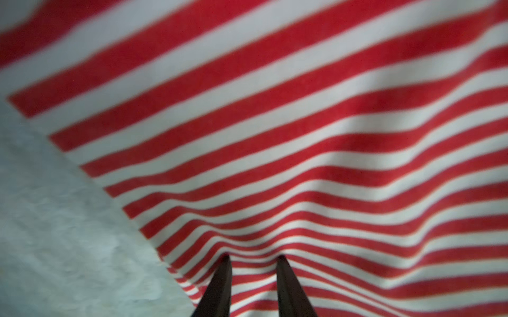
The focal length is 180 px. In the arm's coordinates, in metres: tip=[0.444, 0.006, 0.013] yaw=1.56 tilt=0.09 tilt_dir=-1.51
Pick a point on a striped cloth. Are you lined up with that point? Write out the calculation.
Striped cloth: pixel (299, 129)
Spot straight below the gripper: (249, 260)
Gap right in the picture ≈ 0.016 m
Gap up in the picture ≈ 0.070 m
Picture right, in the arm's axes = (cos(yaw), sin(yaw)) = (cos(1.56), sin(1.56)) = (0.011, 1.000)
Picture up, in the arm's axes = (-sin(yaw), cos(yaw)) = (-1.000, 0.011)
Move = gap right × picture right + gap up × picture up = 0.016 × (0.011, 1.000) + 0.070 × (-1.000, 0.011) = (-0.070, 0.017) m
Goal = tip + move = (0.444, 0.006) + (-0.070, 0.017) = (0.374, 0.023) m
Distance to move = √((-0.070)² + 0.017²) = 0.072 m
Lined up (within 0.02 m)? 0.072 ≥ 0.02, so no
